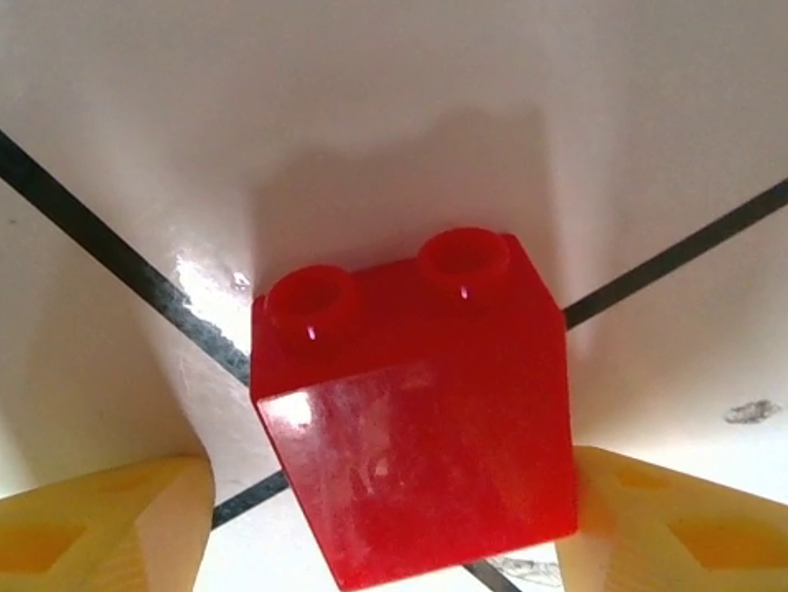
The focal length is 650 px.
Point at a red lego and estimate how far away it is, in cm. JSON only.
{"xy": [419, 416], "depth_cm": 6.8}
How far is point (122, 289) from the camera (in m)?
0.073
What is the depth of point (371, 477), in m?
0.071
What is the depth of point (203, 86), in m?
0.062
